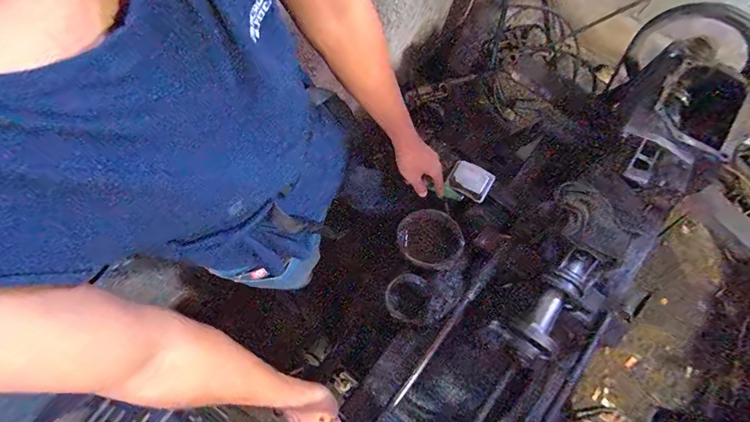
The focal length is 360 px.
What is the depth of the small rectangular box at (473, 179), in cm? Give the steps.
Opposite edges: (451, 169), (489, 191)
Physical size ≈ 9.4 cm
Apparent size = √((489 - 451)² + (191 - 169)²) = 44 px
Depth = focal length × physical size / apparent size = 360 × 9.4 / 44 = 76.9 cm
